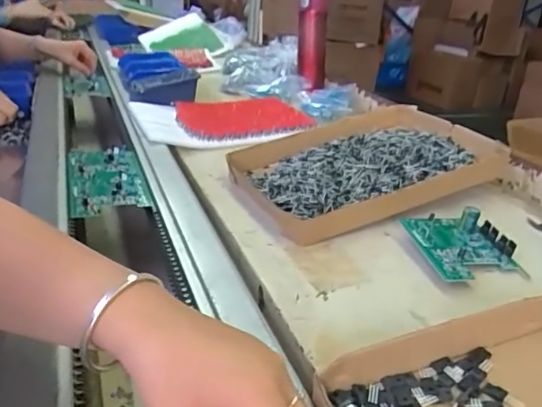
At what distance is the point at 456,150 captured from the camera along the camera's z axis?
71.3 centimetres

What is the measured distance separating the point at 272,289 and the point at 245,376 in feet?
0.81

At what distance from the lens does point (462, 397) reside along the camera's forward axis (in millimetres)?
354

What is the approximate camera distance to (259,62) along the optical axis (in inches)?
54.15

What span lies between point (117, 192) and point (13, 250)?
0.38m

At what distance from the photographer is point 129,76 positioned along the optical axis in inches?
51.80

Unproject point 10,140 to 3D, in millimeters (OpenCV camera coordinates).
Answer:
(-511, -124, 1018)

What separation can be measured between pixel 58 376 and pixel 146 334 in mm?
128

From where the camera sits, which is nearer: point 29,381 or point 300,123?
point 29,381

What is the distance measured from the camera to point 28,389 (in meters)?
0.34

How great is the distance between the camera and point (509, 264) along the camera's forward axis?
0.52 meters

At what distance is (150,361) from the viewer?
0.867ft

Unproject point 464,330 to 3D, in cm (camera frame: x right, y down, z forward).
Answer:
(14.7, 9.7, 38.7)

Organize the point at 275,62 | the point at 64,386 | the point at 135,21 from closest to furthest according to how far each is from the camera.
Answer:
1. the point at 64,386
2. the point at 275,62
3. the point at 135,21

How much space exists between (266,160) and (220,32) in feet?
4.85

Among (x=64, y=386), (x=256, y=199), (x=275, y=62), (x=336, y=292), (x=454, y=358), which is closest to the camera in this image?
(x=64, y=386)

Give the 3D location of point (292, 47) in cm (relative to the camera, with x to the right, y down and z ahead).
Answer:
(5.4, -39.0, 128.3)

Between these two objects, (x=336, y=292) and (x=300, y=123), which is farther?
(x=300, y=123)

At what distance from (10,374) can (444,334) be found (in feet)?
1.01

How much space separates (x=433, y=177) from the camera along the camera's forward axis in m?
0.62

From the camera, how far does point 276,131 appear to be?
0.95 m

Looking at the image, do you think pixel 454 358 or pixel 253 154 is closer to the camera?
pixel 454 358

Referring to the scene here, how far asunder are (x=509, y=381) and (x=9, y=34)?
151.3cm
